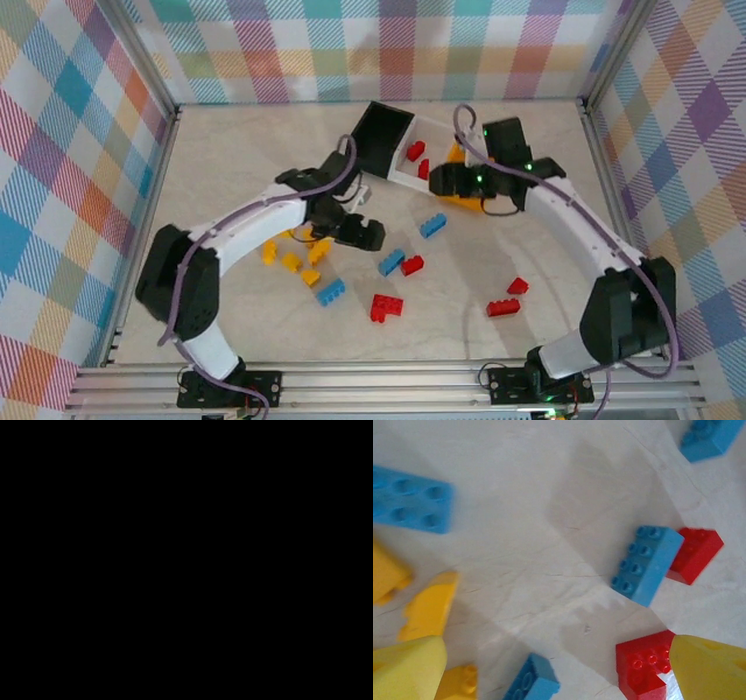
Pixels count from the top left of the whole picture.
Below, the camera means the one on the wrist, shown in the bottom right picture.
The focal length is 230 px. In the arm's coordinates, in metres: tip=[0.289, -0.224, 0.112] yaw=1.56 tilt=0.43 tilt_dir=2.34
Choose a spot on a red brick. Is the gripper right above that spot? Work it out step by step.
Red brick: at (642, 665)
Spot straight below the gripper: (520, 588)
Error right in the picture ~ 0.106 m
Error up in the picture ~ -0.079 m
Picture right, in the arm's axes = (cos(yaw), sin(yaw)) = (cos(1.56), sin(1.56)) = (0.011, 1.000)
Picture up, in the arm's axes = (-sin(yaw), cos(yaw)) = (-1.000, 0.011)
Move = error right * picture right + error up * picture up = 0.106 * (0.011, 1.000) + (-0.079) * (-1.000, 0.011) = (0.080, 0.105) m
New position = tip + move = (0.289, -0.224) + (0.080, 0.105) = (0.369, -0.119) m
Distance to move = sqrt(0.080**2 + 0.105**2) = 0.132 m
Lined up (within 0.02 m)? 0.132 >= 0.02, so no
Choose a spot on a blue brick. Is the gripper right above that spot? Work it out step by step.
Blue brick: at (531, 679)
Spot straight below the gripper: (520, 588)
Error right in the picture ~ 0.004 m
Error up in the picture ~ -0.068 m
Picture right, in the arm's axes = (cos(yaw), sin(yaw)) = (cos(1.56), sin(1.56)) = (0.011, 1.000)
Picture up, in the arm's axes = (-sin(yaw), cos(yaw)) = (-1.000, 0.011)
Move = error right * picture right + error up * picture up = 0.004 * (0.011, 1.000) + (-0.068) * (-1.000, 0.011) = (0.068, 0.003) m
New position = tip + move = (0.289, -0.224) + (0.068, 0.003) = (0.357, -0.221) m
Distance to move = sqrt(0.068**2 + 0.003**2) = 0.068 m
Lined up (within 0.02 m)? 0.068 >= 0.02, so no
